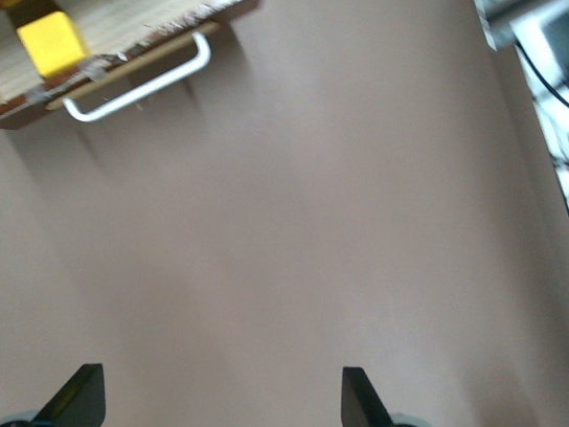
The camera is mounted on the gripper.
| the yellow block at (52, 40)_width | 2 inches. |
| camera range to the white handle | 18 inches. |
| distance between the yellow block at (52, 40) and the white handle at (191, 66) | 6 inches. |
